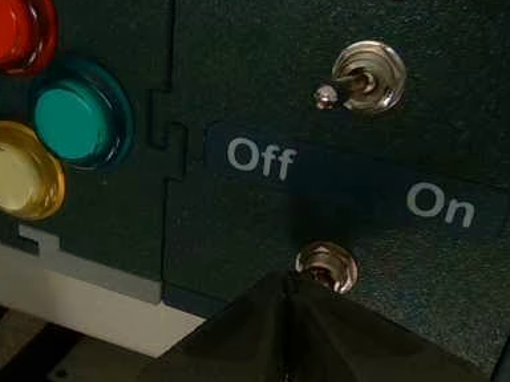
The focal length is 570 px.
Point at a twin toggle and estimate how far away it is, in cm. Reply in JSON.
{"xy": [368, 78], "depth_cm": 13.1}
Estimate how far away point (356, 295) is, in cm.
16.1
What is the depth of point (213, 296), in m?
0.180
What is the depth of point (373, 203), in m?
0.147
